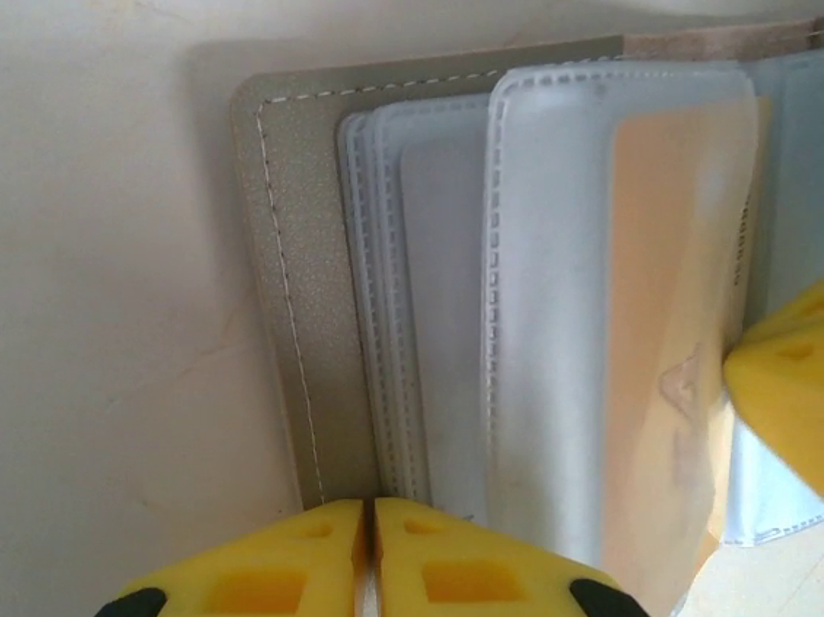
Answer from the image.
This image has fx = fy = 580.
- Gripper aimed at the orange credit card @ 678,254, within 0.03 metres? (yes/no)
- No
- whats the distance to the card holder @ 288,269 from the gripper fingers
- My estimate: 4 centimetres.
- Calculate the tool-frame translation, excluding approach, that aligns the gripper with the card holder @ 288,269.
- The alignment correction needed for the card holder @ 288,269 in the tool frame is 1 centimetre left and 4 centimetres up.
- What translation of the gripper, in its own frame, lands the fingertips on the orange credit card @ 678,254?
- It's 4 centimetres right, 4 centimetres up and 1 centimetre forward.
